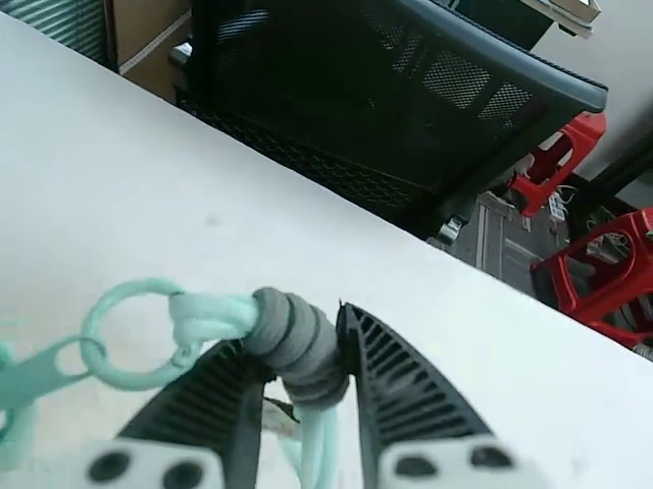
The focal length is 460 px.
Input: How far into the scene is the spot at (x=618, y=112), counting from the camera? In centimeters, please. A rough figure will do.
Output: 191 cm
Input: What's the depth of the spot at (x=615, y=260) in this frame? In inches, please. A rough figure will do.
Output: 72 in
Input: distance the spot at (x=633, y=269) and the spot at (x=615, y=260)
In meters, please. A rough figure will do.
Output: 0.41 m
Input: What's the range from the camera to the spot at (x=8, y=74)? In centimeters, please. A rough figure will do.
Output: 41 cm
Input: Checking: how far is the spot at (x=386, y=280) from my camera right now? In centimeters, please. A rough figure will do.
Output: 43 cm
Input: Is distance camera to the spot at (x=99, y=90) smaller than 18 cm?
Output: no
